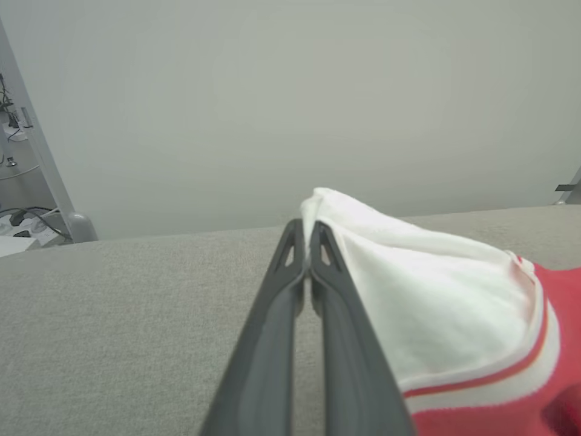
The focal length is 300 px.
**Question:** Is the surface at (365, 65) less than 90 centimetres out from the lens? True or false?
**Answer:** True.

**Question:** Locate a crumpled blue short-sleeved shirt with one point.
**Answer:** Not in the image.

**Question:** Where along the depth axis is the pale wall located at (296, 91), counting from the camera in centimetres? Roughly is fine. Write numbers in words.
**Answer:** Fifty centimetres.

